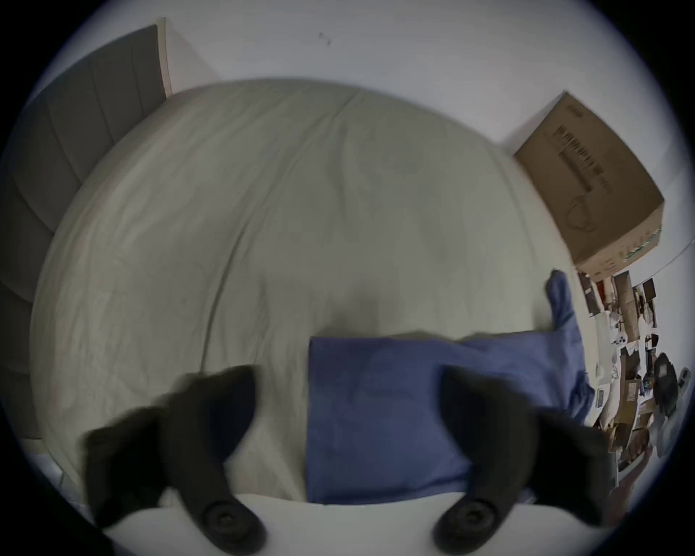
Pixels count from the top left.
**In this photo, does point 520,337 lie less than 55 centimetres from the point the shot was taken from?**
Yep

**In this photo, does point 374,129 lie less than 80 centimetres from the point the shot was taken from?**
Yep

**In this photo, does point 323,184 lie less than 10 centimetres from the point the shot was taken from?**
Nope

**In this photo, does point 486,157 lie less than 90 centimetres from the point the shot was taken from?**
Yep

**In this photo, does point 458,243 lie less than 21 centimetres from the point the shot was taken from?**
Nope

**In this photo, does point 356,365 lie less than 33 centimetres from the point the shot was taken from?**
Yep

